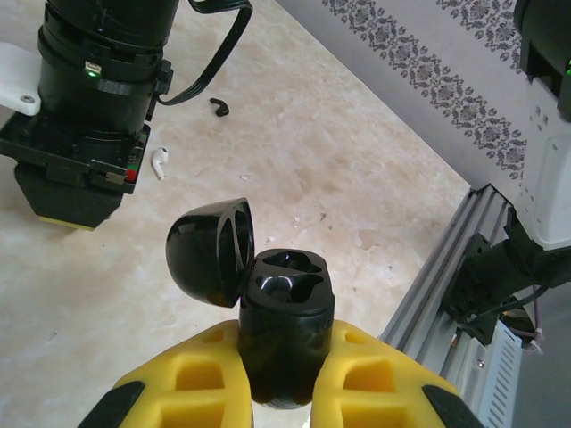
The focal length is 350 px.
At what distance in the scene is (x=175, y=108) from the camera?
398 mm

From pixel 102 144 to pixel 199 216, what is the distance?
151 mm

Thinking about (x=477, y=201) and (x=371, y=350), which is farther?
(x=477, y=201)

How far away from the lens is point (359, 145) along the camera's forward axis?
54.9cm

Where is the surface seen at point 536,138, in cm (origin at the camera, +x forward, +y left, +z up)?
(27.5, -20.4, 6.2)

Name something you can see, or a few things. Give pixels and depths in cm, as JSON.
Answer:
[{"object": "loose black earbud", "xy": [222, 108], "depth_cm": 42.2}, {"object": "charging case", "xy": [285, 325], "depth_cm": 6.7}, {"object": "white earbud", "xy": [159, 164], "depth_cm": 33.4}]

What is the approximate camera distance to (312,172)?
0.451m

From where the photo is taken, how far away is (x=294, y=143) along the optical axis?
470 mm

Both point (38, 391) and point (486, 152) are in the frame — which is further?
point (486, 152)

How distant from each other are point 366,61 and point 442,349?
0.618 metres

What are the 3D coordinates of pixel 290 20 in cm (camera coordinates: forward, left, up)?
(72.3, -2.3, 40.9)

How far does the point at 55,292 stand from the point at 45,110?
4.76 inches

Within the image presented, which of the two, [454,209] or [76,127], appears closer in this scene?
[76,127]

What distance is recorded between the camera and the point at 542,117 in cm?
25.7

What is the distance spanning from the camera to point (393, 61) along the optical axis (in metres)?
0.728

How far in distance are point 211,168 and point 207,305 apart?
0.496ft

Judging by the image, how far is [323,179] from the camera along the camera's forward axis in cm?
45.2

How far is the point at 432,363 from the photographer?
0.359 meters
